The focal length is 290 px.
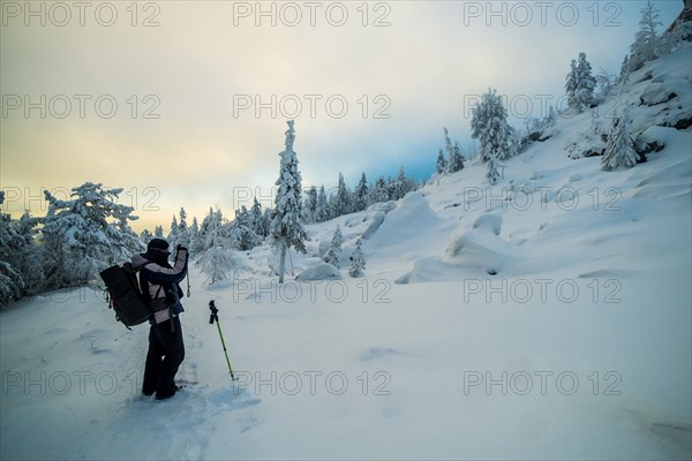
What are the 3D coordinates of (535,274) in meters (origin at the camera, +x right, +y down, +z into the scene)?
(7.15, 1.67, 11.09)

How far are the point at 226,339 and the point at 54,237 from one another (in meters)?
15.4

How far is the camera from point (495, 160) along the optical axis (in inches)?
1784

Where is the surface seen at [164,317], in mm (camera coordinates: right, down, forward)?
(-2953, 1416, 4785)

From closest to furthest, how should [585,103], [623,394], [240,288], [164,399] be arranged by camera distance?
1. [623,394]
2. [164,399]
3. [240,288]
4. [585,103]

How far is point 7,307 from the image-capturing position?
709 inches

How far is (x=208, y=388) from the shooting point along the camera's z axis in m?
5.07

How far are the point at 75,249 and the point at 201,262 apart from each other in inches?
499

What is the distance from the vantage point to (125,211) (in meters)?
18.4

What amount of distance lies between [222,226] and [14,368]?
2349cm

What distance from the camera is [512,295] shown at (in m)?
8.67

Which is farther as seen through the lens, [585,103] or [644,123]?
[585,103]

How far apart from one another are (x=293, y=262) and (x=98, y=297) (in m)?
22.2

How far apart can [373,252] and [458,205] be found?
15635 millimetres

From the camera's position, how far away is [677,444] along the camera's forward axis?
3.08 m

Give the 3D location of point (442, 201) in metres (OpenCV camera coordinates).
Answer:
(15.47, -4.72, 47.28)

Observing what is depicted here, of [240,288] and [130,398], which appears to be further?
[240,288]

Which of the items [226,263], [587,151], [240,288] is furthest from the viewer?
[587,151]

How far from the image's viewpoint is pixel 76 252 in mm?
16812

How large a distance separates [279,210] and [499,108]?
1905 inches

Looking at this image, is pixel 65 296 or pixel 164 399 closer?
pixel 164 399

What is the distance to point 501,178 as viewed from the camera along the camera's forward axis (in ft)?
147

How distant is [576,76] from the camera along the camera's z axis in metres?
53.6
